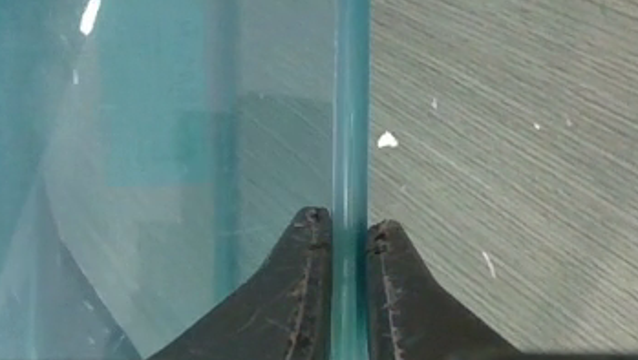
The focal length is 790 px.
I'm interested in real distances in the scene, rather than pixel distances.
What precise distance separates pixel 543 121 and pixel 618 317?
65mm

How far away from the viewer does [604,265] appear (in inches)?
9.40

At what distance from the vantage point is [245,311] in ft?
0.318

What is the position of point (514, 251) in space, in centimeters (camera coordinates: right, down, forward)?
(6.6, 2.4, 26.3)

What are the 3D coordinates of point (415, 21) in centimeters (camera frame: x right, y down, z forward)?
(3.7, -6.0, 29.5)

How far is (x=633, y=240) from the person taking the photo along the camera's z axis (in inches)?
9.12

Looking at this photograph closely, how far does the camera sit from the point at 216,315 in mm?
97

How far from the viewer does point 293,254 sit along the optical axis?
11.9 centimetres

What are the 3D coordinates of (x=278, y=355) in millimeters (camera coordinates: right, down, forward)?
(-4, 18, 83)

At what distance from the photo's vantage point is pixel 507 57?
264mm

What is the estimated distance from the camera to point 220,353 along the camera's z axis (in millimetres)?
84

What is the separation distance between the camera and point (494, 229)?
26.9 cm

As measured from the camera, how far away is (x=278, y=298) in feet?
0.333
